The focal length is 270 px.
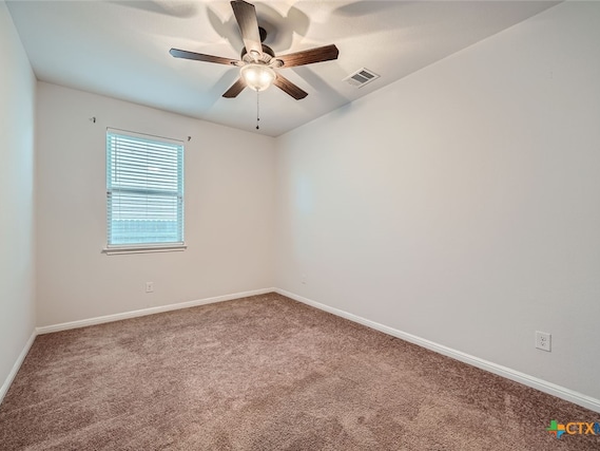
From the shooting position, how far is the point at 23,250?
232 cm

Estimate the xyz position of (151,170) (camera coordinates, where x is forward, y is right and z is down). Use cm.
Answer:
(352, -194, -71)

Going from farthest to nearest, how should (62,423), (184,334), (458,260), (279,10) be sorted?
1. (184,334)
2. (458,260)
3. (279,10)
4. (62,423)

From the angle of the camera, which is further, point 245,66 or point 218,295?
point 218,295

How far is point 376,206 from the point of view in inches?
118

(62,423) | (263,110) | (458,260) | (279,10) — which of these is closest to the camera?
(62,423)

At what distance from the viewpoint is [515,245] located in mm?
2019

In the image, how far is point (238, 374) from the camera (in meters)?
2.11

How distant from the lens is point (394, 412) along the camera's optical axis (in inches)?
65.8

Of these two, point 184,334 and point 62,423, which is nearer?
point 62,423

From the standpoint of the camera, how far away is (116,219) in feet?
10.8

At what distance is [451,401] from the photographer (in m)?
1.77

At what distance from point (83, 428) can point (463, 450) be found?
2074mm

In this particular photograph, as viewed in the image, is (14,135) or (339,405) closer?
(339,405)

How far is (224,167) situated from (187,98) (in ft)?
3.64

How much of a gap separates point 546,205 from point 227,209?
362cm

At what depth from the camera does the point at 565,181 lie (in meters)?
1.79

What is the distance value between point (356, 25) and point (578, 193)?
190 centimetres

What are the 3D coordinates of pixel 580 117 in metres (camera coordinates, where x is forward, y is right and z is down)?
(1.74, 1.80, -0.69)

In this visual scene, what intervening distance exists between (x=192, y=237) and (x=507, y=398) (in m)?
3.68

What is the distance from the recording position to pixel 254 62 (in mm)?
2018

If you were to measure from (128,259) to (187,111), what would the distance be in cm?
204

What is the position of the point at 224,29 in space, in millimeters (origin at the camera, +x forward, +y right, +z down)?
(2051, -577, -1489)
